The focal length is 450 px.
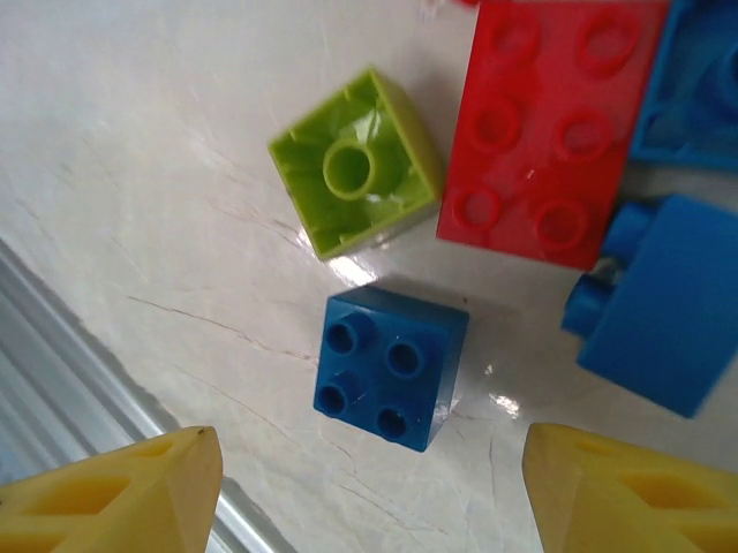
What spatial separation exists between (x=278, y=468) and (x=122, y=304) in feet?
0.284

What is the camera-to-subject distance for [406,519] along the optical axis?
0.133 m

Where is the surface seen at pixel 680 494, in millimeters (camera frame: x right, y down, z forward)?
(48, 33, 69)

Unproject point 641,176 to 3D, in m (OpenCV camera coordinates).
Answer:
(0.059, -0.021, 0.095)

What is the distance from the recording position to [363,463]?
0.136 m

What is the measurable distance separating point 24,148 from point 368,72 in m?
0.169

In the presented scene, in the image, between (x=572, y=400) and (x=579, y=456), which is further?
(x=572, y=400)

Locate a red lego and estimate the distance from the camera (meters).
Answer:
(551, 127), 0.084 meters

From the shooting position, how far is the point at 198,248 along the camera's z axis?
0.153 meters

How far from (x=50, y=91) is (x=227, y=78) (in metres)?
0.089

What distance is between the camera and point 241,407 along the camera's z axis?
0.508 ft

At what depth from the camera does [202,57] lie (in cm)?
14.1

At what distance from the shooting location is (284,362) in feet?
0.471

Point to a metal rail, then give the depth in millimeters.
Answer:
(46, 346), 200 millimeters

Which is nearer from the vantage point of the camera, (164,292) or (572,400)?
(572,400)

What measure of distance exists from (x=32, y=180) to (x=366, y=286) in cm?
15.7

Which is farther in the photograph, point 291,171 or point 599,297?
point 291,171

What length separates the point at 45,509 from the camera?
0.063m

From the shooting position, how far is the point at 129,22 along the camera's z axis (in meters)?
0.152

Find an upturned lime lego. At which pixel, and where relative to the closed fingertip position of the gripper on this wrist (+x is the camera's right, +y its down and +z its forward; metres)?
(358, 161), offset (-0.003, -0.063, 0.015)
